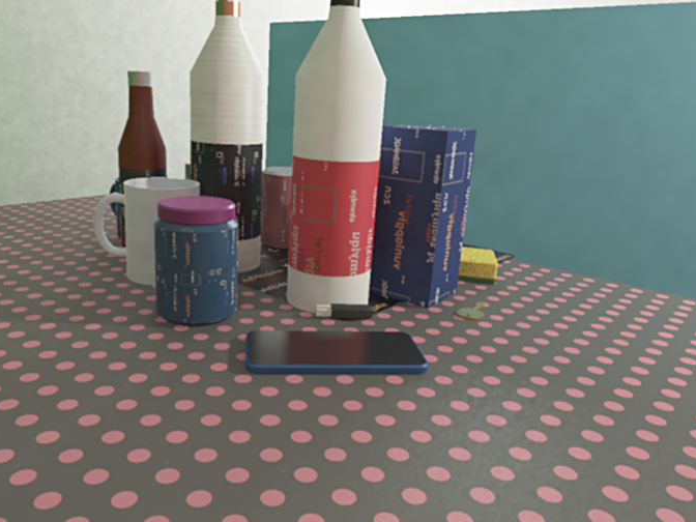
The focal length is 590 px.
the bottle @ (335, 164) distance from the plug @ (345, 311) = 14.4 cm
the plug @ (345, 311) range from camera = 58.5 cm
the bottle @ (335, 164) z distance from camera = 55.9 cm
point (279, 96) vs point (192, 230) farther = point (279, 96)
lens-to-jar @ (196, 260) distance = 52.1 cm
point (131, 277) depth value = 65.8 cm
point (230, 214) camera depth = 53.8 cm
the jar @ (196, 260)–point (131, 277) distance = 17.7 cm
